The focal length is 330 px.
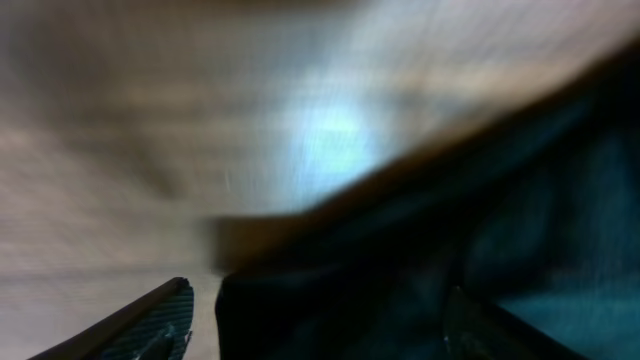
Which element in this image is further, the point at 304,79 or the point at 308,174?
the point at 308,174

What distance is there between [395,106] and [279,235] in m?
0.064

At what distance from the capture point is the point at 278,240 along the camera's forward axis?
125 mm

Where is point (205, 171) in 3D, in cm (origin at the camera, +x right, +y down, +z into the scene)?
(-3.6, -0.3, 10.1)

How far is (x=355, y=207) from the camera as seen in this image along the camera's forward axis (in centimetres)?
11.5

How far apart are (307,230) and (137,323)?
6.5 centimetres

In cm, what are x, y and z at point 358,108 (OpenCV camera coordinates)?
(1.0, -2.0, 9.0)

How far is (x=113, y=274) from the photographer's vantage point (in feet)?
0.441

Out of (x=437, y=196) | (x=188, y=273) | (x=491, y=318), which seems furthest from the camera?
(x=188, y=273)

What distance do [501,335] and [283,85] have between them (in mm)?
75

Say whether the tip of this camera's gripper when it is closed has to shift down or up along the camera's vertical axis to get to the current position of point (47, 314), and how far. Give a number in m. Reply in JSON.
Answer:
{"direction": "down", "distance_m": 0.030}

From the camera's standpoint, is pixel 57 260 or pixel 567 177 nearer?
pixel 567 177

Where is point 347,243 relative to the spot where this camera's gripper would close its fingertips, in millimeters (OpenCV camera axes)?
(11, -10, 30)

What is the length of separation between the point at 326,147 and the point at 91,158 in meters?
0.070

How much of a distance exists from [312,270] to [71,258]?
0.095m

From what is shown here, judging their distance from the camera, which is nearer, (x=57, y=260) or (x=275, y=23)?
(x=275, y=23)

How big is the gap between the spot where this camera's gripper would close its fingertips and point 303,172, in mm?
38

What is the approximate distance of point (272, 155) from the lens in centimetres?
9.9

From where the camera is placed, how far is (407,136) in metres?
0.097

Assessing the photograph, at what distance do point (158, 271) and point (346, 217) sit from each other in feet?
0.271

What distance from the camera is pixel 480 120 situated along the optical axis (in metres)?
0.094

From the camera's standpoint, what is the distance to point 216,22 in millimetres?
73

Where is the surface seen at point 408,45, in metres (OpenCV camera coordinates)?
(0.021, -0.033, 0.079)

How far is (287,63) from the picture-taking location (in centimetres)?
8.0

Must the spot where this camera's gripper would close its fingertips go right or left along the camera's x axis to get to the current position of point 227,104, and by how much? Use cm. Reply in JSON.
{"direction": "left", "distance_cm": 2.4}

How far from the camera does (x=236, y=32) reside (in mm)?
75

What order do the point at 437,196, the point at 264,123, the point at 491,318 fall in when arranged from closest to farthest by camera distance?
the point at 491,318 → the point at 264,123 → the point at 437,196
